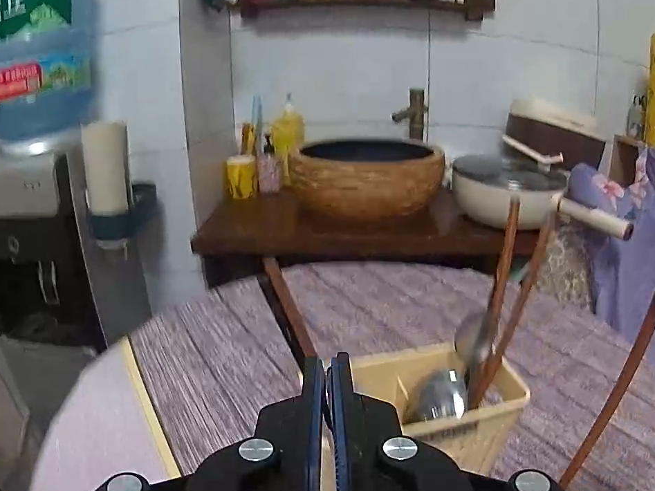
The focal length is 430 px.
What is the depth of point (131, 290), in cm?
93.1
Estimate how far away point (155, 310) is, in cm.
105.7
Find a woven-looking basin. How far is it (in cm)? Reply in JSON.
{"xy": [360, 178], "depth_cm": 85.4}
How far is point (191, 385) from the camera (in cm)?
46.4
